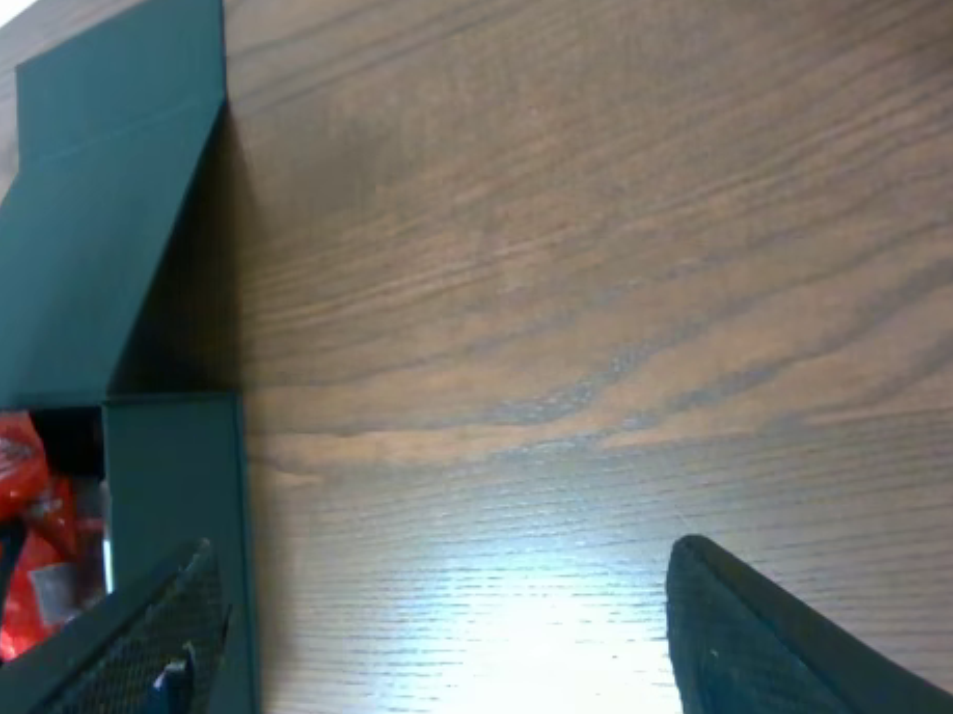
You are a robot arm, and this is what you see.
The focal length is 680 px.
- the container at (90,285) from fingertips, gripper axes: 17.9cm to the left, 4.5cm down, 25.3cm forward.
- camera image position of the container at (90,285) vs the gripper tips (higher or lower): Higher.
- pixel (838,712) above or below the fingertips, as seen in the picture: Below.
